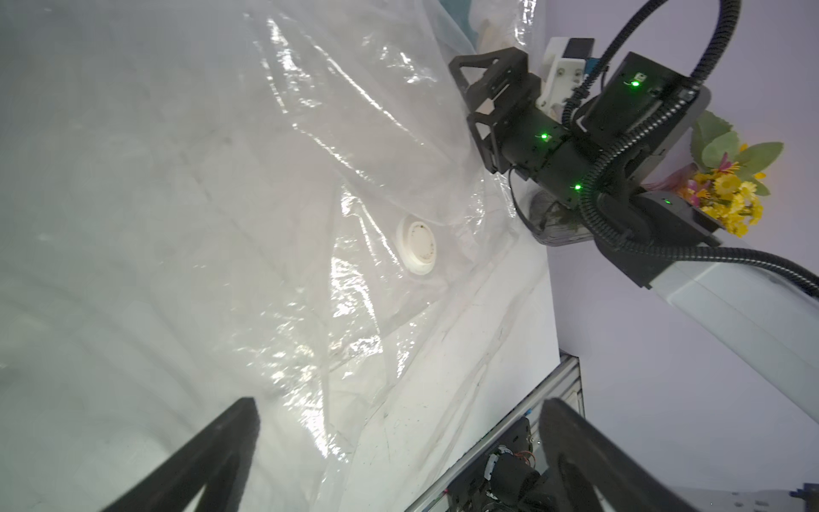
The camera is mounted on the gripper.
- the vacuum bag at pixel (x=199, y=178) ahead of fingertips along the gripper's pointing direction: 18.6 centimeters
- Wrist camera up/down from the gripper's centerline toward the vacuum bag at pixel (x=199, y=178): up
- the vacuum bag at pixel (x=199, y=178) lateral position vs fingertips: 17.7 centimeters to the left
